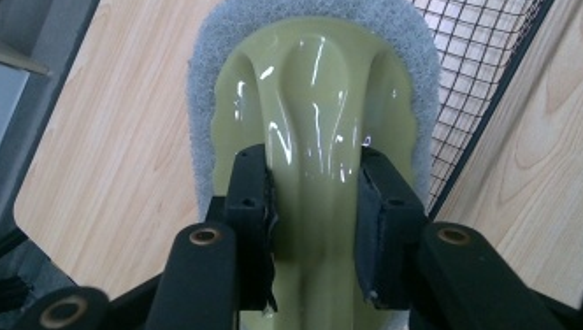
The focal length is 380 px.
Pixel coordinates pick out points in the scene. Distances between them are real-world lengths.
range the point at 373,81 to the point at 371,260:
4.7 centimeters.
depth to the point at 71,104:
43.8 centimeters.
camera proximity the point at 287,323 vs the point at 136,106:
The point at 287,323.
